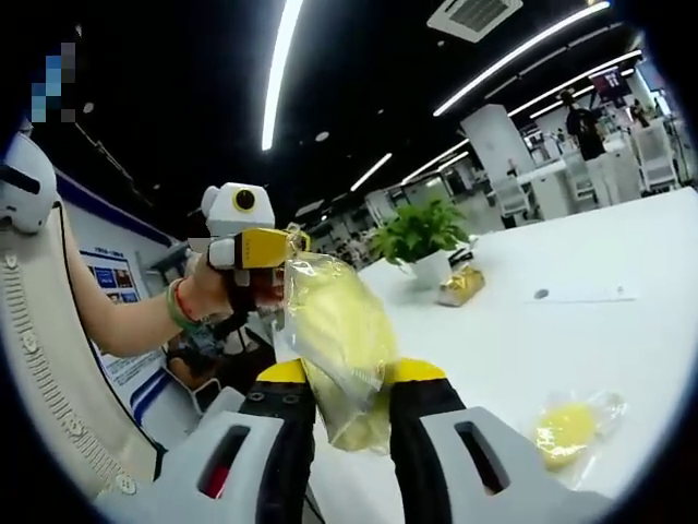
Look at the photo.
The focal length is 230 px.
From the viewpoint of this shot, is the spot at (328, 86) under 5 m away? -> yes
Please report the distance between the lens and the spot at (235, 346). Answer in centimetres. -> The spot at (235, 346) sits about 110.9 cm away.
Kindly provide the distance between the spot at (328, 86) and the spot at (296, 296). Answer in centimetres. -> Straight line: 324.0 cm.
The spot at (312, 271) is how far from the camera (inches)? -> Roughly 4.4 in.
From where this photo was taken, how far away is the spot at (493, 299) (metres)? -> 0.517 m from the camera.
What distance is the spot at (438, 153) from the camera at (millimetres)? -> The spot at (438, 153) sits about 4854 mm away.
